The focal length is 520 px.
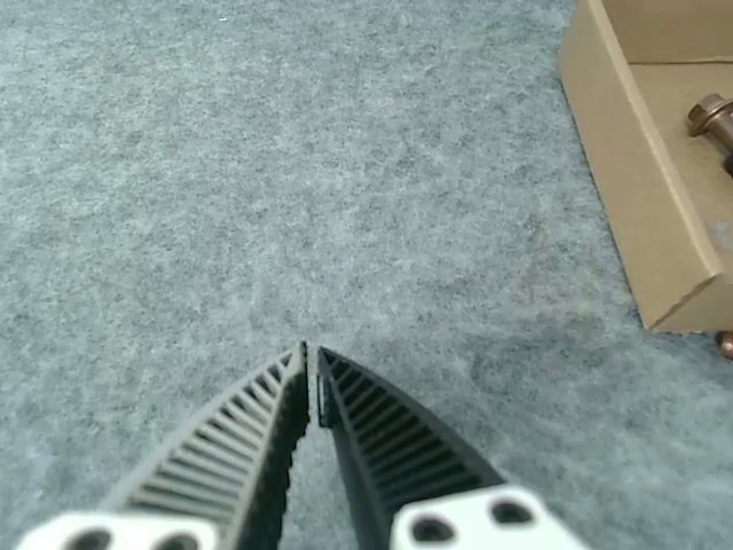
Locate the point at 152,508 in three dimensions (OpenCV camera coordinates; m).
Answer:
(-0.033, 0.036, 0.081)

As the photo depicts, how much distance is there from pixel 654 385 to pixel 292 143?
0.590ft

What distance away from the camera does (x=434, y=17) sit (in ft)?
0.921

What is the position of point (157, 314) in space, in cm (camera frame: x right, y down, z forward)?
(-8.2, 1.4, 20.6)

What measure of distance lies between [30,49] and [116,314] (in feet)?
0.601

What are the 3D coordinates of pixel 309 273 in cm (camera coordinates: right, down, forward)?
(-2.2, -0.3, 21.0)

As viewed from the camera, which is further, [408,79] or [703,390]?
[408,79]

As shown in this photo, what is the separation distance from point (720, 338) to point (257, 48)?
25.1cm

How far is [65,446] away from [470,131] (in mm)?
208

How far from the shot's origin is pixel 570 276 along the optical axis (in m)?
0.204

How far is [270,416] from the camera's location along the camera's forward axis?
0.102 metres

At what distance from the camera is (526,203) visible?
0.221 m

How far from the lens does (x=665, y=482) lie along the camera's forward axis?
0.170 metres

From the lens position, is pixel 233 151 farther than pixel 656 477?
Yes

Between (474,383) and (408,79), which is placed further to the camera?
(408,79)

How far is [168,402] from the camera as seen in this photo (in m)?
0.189

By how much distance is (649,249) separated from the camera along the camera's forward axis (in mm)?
185

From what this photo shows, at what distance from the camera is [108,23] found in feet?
0.953

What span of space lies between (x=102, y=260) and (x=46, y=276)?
0.077 ft

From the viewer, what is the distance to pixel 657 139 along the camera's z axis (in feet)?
0.595
